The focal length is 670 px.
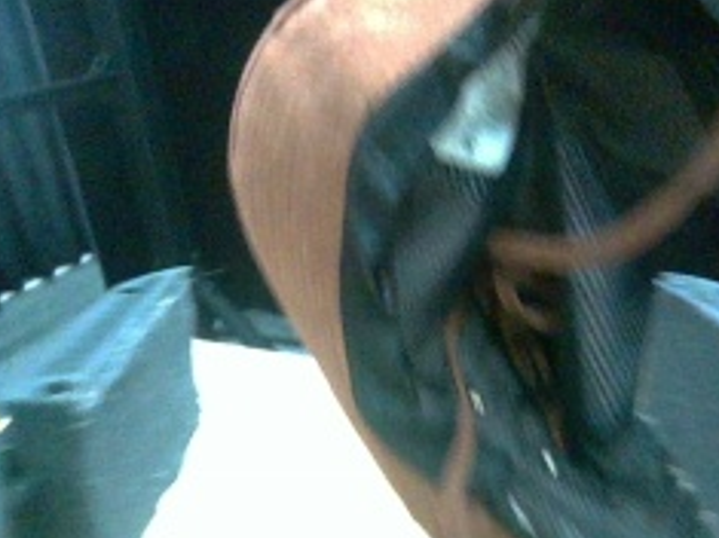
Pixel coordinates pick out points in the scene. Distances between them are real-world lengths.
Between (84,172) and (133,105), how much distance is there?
0.18 metres

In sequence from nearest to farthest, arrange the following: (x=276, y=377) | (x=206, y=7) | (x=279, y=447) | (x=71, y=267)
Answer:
1. (x=279, y=447)
2. (x=276, y=377)
3. (x=206, y=7)
4. (x=71, y=267)

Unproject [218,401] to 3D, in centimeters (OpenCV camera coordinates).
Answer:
(-12.1, 11.5, 56.7)

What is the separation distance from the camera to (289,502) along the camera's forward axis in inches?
17.50

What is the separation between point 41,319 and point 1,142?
24.13 inches

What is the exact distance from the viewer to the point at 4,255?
90.89 inches

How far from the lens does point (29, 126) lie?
7.595 ft

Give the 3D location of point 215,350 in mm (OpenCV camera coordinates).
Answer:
(-142, 81, 656)

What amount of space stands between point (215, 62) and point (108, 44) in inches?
8.39

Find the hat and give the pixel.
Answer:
(325, 157)

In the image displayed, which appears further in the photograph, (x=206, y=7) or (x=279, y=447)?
(x=206, y=7)

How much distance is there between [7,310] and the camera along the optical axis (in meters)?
2.29

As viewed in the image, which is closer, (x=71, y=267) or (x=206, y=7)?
(x=206, y=7)

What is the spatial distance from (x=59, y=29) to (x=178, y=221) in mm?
458

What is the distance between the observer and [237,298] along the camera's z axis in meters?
1.68

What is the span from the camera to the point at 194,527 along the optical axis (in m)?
0.43

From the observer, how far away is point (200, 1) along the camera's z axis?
4.357ft

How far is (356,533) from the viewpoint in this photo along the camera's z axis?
1.356ft
